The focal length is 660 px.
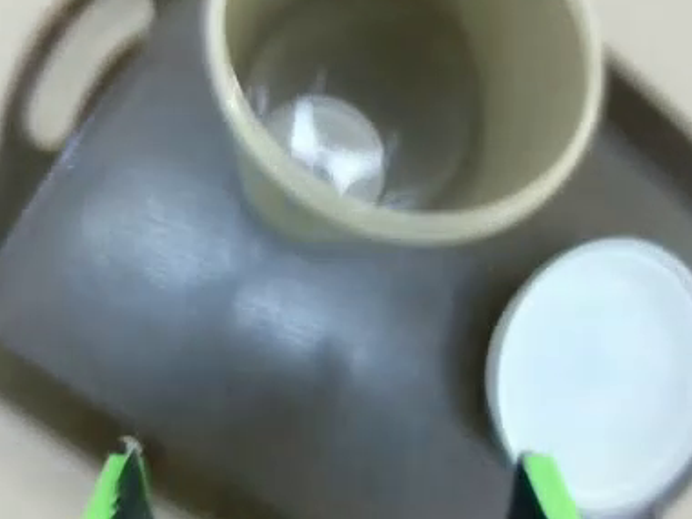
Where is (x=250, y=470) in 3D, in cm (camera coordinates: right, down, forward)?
(-4.2, 9.4, 28.2)

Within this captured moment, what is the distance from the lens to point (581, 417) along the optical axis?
0.903 ft

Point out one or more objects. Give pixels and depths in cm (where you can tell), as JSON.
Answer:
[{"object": "brown cup", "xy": [397, 51]}, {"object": "whitish bowl", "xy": [605, 368], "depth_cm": 28.3}]

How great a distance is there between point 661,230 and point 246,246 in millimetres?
216

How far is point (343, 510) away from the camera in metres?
0.289

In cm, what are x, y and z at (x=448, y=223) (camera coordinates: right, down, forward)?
(2.1, -0.7, 13.2)

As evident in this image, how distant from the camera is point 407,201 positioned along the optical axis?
11.72 inches

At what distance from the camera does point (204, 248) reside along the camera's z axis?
0.281 m

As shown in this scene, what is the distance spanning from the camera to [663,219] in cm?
32.8

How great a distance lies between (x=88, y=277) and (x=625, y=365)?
24.6 centimetres

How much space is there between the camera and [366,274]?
294 millimetres

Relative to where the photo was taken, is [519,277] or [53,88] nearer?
[53,88]

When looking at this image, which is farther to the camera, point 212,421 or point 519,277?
point 519,277

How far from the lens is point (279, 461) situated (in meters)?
0.284

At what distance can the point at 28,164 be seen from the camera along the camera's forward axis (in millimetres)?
258

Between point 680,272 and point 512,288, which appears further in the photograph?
point 512,288

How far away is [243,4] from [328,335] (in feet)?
0.562
